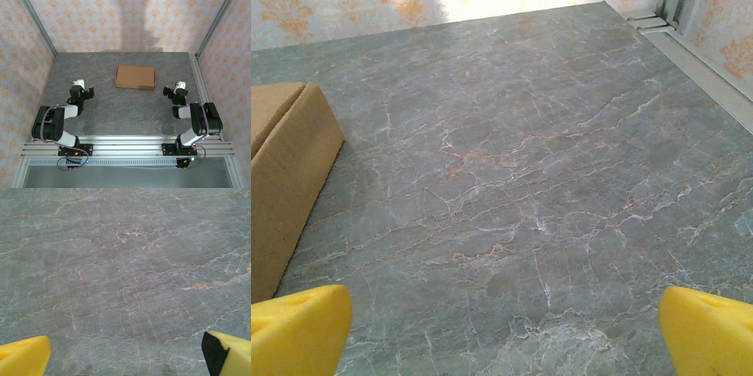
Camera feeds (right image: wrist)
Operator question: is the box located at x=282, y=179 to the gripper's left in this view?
yes
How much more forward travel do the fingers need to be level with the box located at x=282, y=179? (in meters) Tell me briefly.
The approach depth from the fingertips to the box located at x=282, y=179 is about 0.093 meters.
